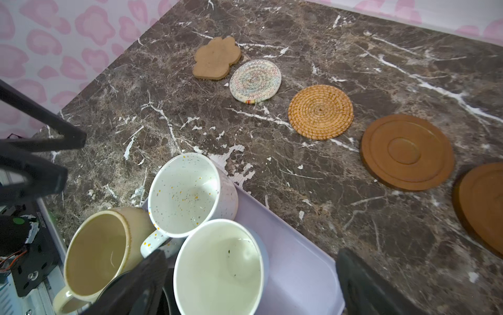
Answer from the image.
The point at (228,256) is 0.0 inches above the table.
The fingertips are 6.7 inches off the table.
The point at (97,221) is 3.4 inches above the table.
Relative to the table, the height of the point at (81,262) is 2.9 inches.
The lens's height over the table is 10.8 inches.
